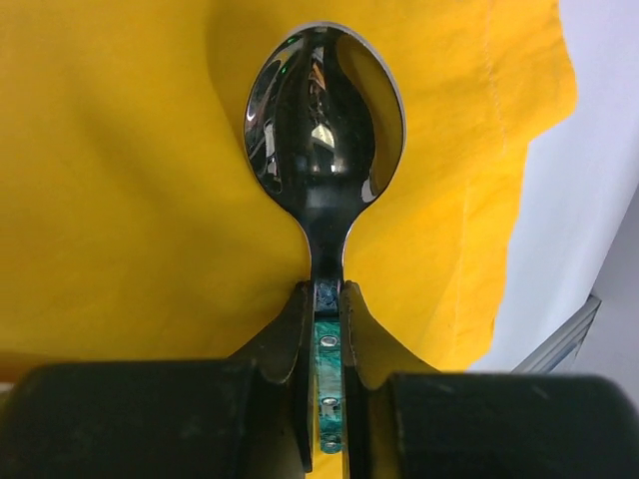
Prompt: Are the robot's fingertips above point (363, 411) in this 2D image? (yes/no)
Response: Yes

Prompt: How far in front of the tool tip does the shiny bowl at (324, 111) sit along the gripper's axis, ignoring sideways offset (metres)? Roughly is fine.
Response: 0.01 metres

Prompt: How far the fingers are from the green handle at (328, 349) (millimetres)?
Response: 24 millimetres

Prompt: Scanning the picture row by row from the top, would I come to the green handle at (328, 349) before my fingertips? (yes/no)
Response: No

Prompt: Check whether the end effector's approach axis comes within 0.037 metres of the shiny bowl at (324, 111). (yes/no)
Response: No

